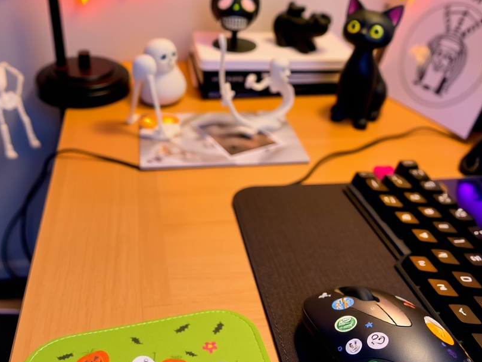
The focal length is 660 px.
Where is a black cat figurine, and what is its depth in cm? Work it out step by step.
Position in the image: (364, 64)
Opposite edges: (355, 126), (373, 11)
Apparent span = √((373 − 355)² + (126 − 11)²) = 116 px
Physical span ≈ 11.4 cm
Depth = focal length × physical span ÷ apparent span = 660 × 11.4 ÷ 116 = 64.9 cm
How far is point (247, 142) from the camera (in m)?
0.62
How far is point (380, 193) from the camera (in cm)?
53.4
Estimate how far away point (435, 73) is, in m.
0.69
